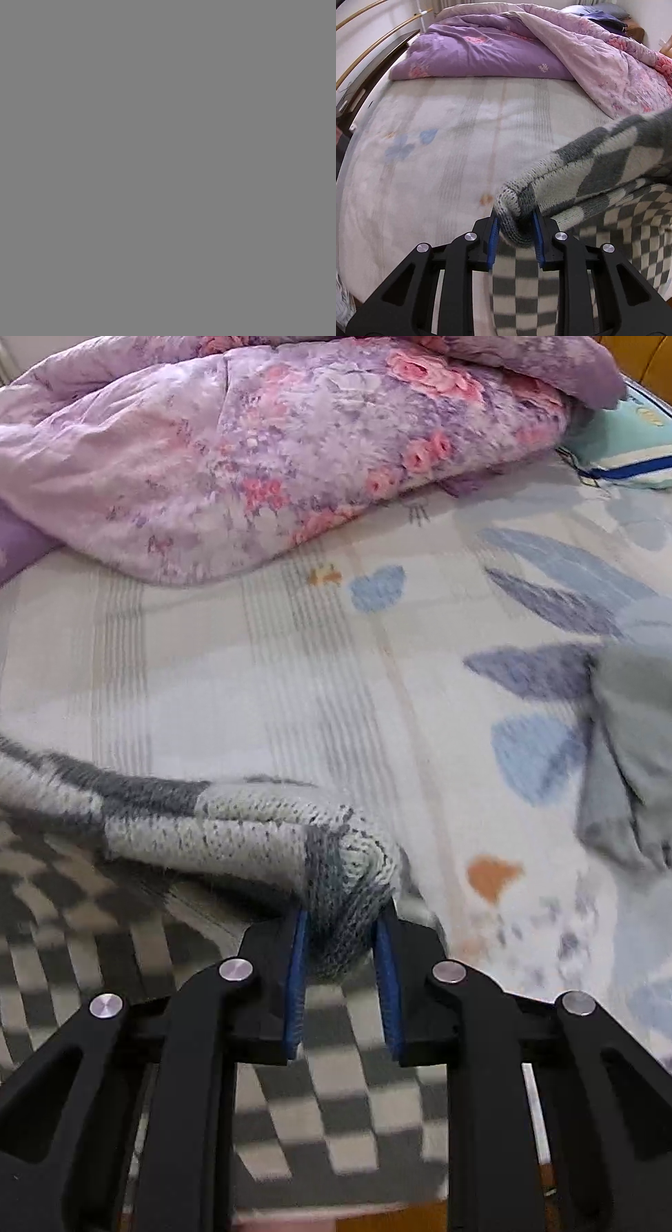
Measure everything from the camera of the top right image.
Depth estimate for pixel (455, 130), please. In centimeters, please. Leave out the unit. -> 42.9
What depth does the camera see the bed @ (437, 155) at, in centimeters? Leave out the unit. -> 39.6
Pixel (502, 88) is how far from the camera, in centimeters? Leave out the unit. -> 49.5
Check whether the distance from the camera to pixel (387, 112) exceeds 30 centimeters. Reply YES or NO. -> YES
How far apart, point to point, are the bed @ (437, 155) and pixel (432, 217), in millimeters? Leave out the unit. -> 161
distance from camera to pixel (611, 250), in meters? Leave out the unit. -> 0.058
